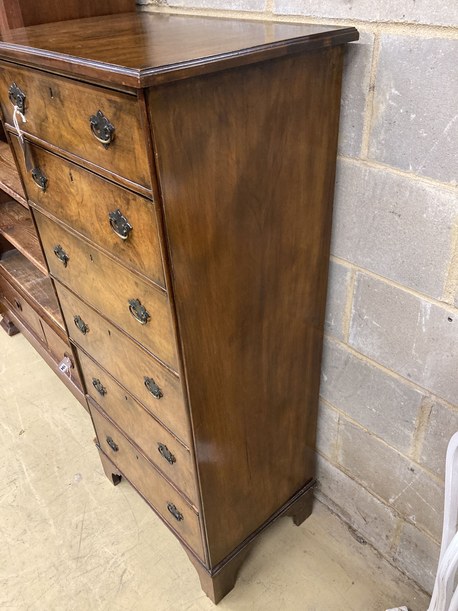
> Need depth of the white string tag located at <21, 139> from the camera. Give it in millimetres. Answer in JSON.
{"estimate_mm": 1370}
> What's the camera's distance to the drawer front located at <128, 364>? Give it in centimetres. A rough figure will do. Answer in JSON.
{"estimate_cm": 149}
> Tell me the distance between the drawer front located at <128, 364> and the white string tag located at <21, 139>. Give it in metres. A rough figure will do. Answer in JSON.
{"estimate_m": 0.52}
